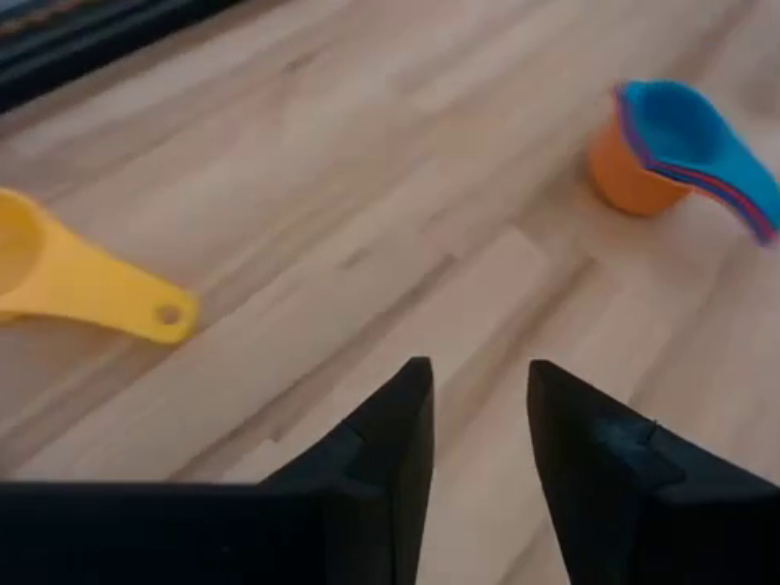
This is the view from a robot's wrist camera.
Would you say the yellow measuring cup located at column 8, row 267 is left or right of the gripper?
With the gripper as reference, the yellow measuring cup located at column 8, row 267 sits to the left.
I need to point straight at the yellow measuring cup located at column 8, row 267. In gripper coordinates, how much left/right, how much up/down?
The sideways and vertical offset from the gripper's axis to the yellow measuring cup located at column 8, row 267 is 23.5 cm left and 2.2 cm down.
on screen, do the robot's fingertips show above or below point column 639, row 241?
The robot's fingertips appear below point column 639, row 241 in the 2D image.
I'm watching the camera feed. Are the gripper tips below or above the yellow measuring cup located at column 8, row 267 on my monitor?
The gripper tips appear below the yellow measuring cup located at column 8, row 267 in the photo.
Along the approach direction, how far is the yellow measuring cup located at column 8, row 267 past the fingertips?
The forward offset of the yellow measuring cup located at column 8, row 267 from the gripper's fingertips along the tool axis is 16.2 cm.
